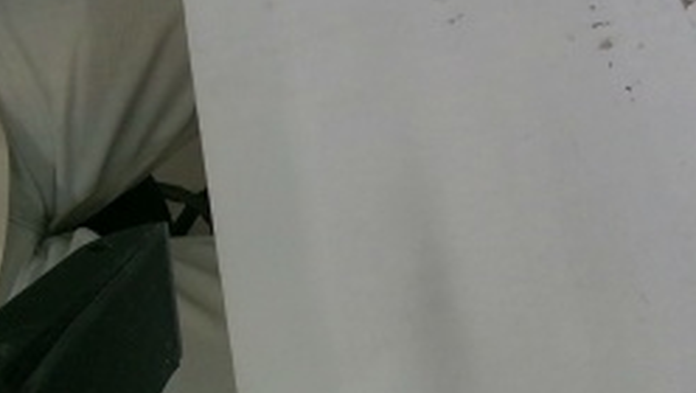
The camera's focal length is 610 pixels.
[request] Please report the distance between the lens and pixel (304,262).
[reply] 25.7 centimeters.
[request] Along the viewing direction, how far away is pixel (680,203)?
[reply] 24.1 centimeters.
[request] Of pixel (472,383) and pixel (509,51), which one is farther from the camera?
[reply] Pixel (509,51).
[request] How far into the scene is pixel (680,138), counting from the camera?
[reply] 24.8 centimeters.
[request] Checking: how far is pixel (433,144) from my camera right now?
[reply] 26.2 centimeters.
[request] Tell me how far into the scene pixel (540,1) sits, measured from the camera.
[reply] 27.4 centimeters.
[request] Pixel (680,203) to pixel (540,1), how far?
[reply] 10.9 centimeters.
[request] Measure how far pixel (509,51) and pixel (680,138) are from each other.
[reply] 8.2 centimeters.
